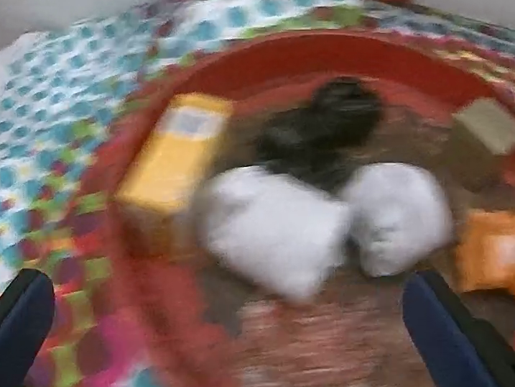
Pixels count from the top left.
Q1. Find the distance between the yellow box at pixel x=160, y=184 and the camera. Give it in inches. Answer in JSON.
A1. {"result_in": 9}

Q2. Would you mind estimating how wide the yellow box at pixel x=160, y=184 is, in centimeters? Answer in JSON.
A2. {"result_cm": 4}

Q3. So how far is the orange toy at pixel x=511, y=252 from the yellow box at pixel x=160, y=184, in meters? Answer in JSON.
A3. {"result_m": 0.20}

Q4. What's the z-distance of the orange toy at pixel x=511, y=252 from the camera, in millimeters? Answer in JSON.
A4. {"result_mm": 204}

